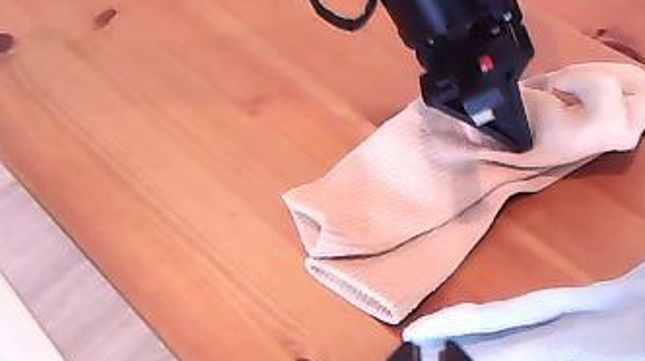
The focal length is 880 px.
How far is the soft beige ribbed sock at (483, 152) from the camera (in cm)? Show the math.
True size: about 21.2 cm
Opposite edges: (316, 277), (604, 62)
Apparent size = sqrt((604 - 316)^2 + (277 - 62)^2) = 359 px
Depth = focal length * true size / apparent size = 880 * 21.2 / 359 = 52.0 cm
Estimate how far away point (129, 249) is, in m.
0.520
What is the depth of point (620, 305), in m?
0.402
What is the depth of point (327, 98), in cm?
56.9
